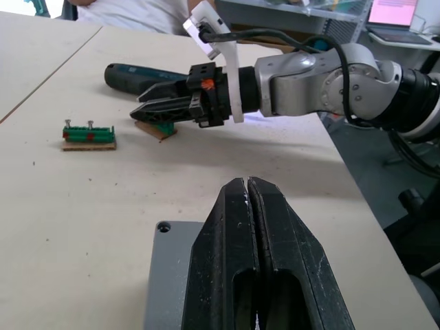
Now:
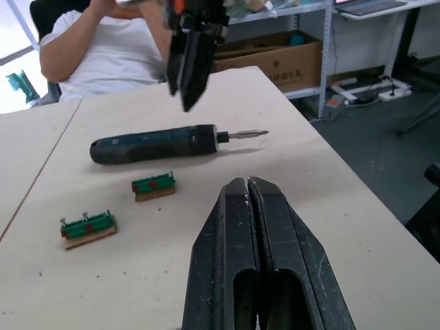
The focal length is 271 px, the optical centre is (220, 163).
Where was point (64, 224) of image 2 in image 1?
[67, 125]
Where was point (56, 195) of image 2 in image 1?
[60, 102]
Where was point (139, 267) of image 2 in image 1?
[131, 183]
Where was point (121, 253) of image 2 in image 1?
[116, 167]
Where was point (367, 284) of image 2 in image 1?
[331, 250]
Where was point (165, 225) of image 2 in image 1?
[163, 155]
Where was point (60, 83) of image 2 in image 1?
[79, 7]
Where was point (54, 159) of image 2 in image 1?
[64, 71]
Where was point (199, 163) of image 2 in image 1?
hidden
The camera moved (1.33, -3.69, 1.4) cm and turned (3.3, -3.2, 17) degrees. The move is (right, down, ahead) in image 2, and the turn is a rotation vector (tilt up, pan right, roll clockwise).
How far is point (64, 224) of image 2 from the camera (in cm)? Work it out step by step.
Same point in image 1: (67, 125)
Lens distortion: small
With the camera's turn undone = (67, 125) rotated by (-3.3, 3.2, -17) degrees = (84, 184)
Disparity in y = 184 - 224 = -40 px
Pixels from centre = 184 - 163 = 21 px
Depth = (focal length * move down - pixels from centre * move ahead) / disparity = (271 * (-3.69) - 21 * 1.4) / (-40) = (-999.99 - 29.4) / (-40) = -1029.39 / (-40) = 25.7 cm
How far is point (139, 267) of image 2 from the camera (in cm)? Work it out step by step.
Same point in image 1: (131, 183)
Lens distortion: small
With the camera's turn undone = (131, 183) rotated by (-3.3, 3.2, -17) degrees = (158, 221)
Disparity in y = 221 - 267 = -46 px
Pixels from centre = 221 - 163 = 58 px
Depth = (focal length * move down - pixels from centre * move ahead) / disparity = (271 * (-3.69) - 58 * 1.4) / (-46) = (-999.99 - 81.2) / (-46) = -1081.19 / (-46) = 23.5 cm
